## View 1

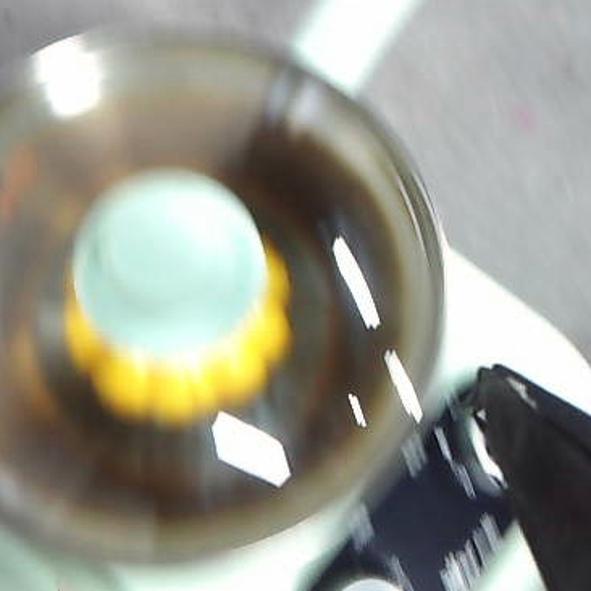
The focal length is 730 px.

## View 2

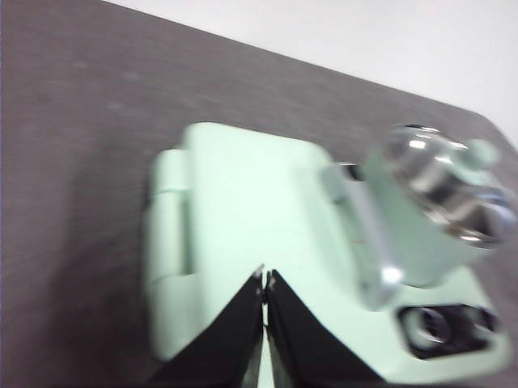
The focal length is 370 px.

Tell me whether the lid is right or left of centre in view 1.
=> left
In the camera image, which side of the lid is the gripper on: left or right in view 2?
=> left
